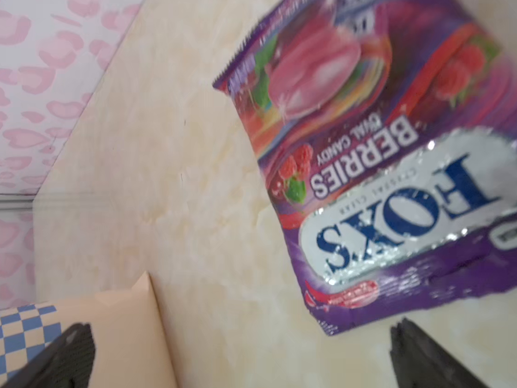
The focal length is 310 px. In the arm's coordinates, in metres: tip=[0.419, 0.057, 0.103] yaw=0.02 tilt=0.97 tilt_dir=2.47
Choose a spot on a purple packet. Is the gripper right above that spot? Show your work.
Purple packet: pixel (447, 190)
Where the gripper would land: (361, 287)
Gap right in the picture ≈ 0.039 m
Gap up in the picture ≈ 0.042 m
Picture right, in the arm's axes = (cos(yaw), sin(yaw)) = (cos(0.02), sin(0.02)) = (1.000, 0.020)
Picture up, in the arm's axes = (-sin(yaw), cos(yaw)) = (-0.020, 1.000)
Move = gap right · picture right + gap up · picture up = 0.039 · (1.000, 0.020) + 0.042 · (-0.020, 1.000) = (0.038, 0.043) m
New position = tip + move = (0.419, 0.057) + (0.038, 0.043) = (0.457, 0.100) m
Distance to move = √(0.038² + 0.043²) = 0.057 m
Lined up (within 0.02 m)? 0.057 ≥ 0.02, so no
